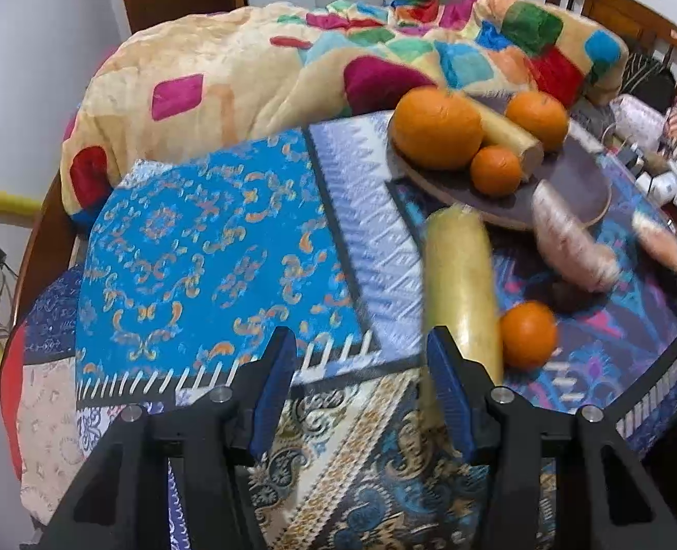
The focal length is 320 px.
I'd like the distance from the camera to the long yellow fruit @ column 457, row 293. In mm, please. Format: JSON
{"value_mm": 134}
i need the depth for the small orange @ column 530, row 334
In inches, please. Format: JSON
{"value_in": 4.9}
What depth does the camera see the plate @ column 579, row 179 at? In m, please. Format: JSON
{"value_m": 0.204}
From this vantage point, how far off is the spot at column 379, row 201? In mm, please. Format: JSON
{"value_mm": 211}
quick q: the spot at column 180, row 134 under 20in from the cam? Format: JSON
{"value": true}
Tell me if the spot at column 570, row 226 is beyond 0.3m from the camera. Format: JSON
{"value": false}
